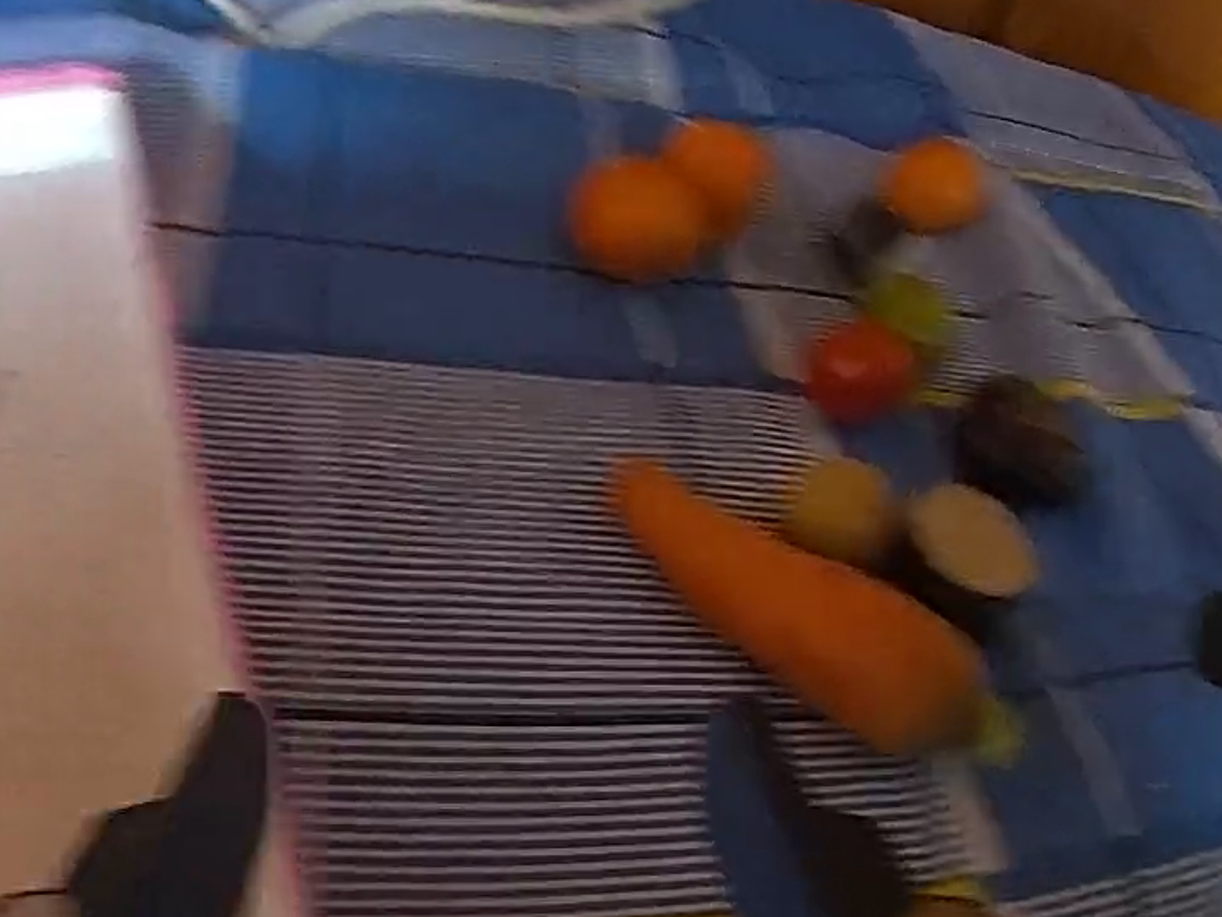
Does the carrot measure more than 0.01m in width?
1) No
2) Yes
2)
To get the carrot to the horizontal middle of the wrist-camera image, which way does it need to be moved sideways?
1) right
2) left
2)
